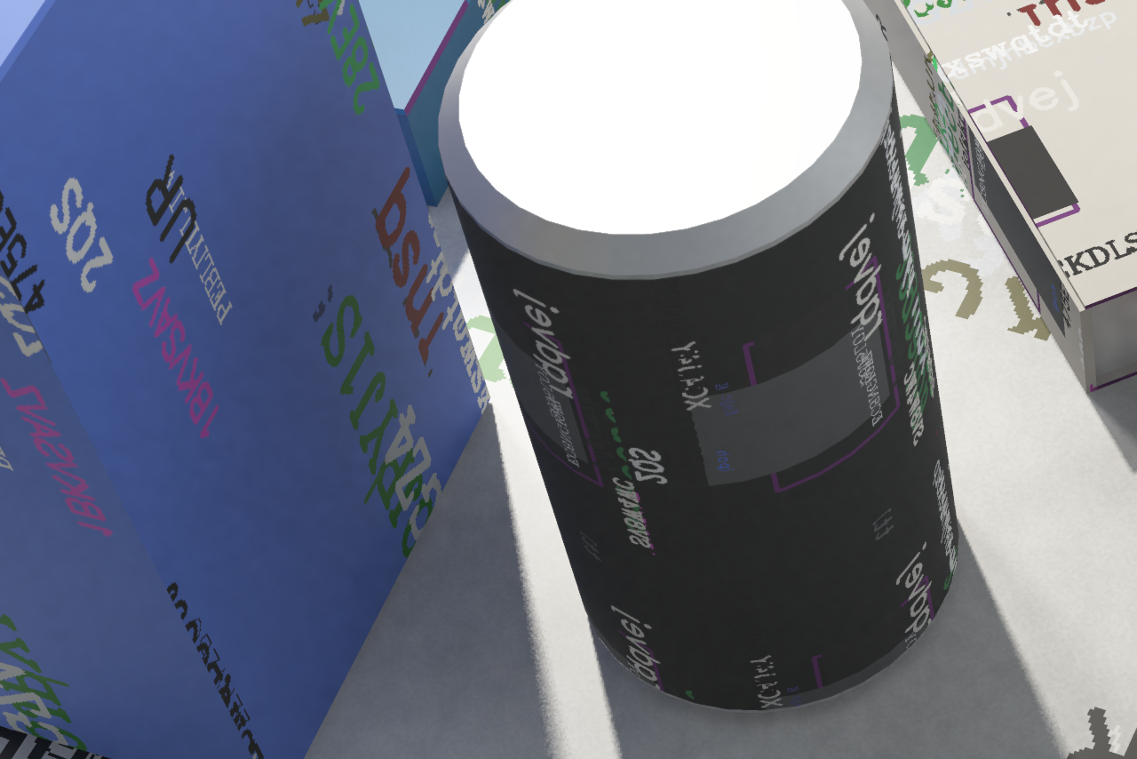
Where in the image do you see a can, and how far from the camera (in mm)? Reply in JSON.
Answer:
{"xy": [713, 331], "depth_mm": 422}

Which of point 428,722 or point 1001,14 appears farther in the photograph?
point 1001,14

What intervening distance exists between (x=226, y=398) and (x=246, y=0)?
62mm

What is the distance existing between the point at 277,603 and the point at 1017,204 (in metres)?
0.149

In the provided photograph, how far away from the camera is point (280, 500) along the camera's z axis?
487 mm

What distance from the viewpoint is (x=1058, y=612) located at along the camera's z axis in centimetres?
50.6

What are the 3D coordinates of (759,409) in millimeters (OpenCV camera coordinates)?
(28, 4, 437)

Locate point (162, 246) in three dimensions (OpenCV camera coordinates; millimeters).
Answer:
(-59, -19, 436)

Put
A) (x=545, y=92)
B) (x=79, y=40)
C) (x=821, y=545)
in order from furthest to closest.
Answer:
(x=821, y=545) → (x=545, y=92) → (x=79, y=40)

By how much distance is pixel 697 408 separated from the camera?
0.435m

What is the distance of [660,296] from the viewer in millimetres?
415

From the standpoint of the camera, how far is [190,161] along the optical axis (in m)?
0.439

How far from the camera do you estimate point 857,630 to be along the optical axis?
487 millimetres

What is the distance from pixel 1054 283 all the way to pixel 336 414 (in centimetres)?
12.8

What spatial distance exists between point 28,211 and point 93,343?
2.8 centimetres

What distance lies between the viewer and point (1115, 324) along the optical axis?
0.524 meters

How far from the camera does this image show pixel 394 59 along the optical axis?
22.70 inches

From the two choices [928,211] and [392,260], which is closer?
[392,260]
